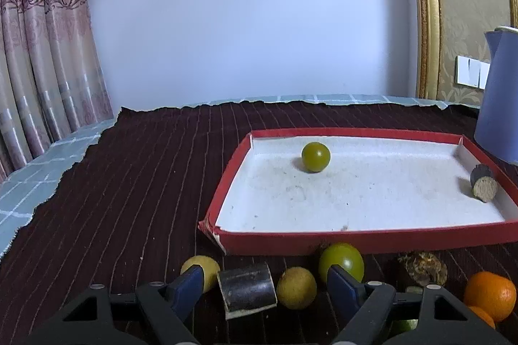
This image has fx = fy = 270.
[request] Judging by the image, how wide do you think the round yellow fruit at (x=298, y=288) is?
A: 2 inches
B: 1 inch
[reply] B
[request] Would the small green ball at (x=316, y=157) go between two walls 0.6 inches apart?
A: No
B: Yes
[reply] A
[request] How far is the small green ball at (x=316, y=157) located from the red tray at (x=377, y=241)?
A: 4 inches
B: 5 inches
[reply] B
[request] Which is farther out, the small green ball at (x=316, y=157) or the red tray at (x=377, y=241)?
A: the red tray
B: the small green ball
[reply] B
